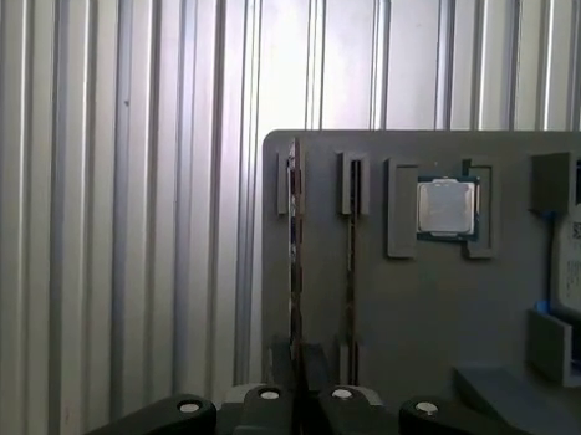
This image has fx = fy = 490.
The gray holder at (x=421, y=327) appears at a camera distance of 302 mm.
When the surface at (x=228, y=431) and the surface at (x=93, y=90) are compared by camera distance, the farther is the surface at (x=93, y=90).
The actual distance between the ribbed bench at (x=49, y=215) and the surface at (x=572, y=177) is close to 298 mm.
